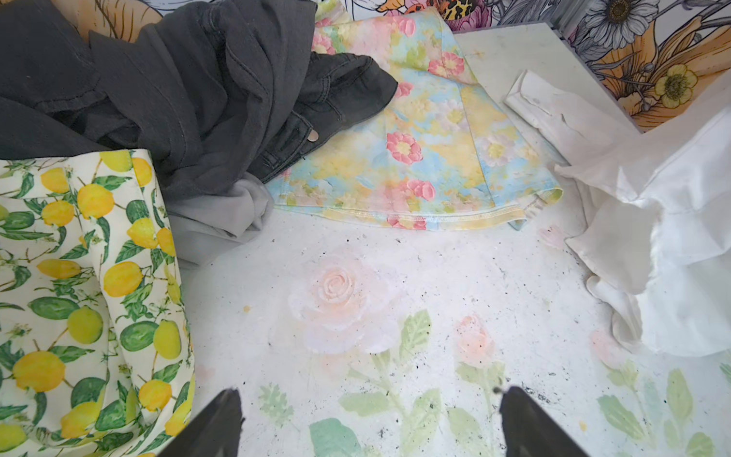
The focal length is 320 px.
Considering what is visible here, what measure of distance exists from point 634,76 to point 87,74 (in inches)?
32.71

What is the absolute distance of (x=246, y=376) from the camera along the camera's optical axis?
0.29 meters

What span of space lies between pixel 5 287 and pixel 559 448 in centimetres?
31.2

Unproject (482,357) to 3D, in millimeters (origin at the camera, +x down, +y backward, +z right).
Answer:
(124, -332, 120)

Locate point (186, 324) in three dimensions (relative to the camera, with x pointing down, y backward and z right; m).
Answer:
(0.071, -0.264, -0.142)

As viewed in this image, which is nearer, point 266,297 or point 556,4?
point 266,297

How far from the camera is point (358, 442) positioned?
0.932 ft

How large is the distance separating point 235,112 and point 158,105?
81mm

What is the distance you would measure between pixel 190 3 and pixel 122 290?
29.6 centimetres

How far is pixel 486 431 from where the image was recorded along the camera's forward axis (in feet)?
0.99

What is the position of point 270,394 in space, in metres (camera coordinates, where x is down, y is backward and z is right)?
(0.135, -0.289, -0.082)

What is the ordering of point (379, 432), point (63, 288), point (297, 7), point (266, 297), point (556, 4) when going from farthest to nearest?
point (556, 4) > point (297, 7) > point (266, 297) > point (379, 432) > point (63, 288)

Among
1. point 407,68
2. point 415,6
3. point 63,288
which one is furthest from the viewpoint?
point 415,6

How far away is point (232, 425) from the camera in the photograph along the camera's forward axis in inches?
3.56

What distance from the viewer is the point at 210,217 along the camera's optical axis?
294mm

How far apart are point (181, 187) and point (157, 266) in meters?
0.07

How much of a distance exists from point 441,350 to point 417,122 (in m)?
0.28

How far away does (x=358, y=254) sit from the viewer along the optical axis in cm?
35.8

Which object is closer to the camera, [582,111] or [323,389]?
[323,389]

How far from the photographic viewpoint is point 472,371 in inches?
12.77

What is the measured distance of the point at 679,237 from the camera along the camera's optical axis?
12.36 inches

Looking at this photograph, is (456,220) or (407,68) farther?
(407,68)

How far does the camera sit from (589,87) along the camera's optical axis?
22.10 inches
